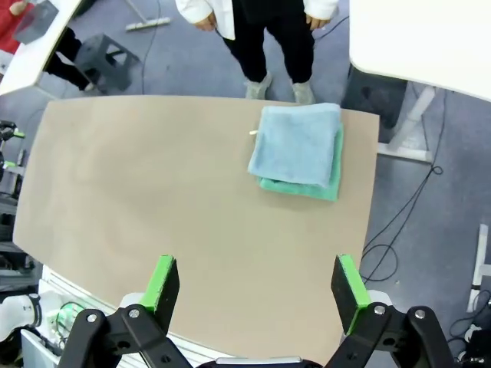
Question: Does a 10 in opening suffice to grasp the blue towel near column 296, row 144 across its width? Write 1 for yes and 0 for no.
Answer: 1

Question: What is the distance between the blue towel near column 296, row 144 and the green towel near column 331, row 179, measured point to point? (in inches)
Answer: 4.2

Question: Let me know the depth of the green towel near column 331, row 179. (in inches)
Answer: 22.0

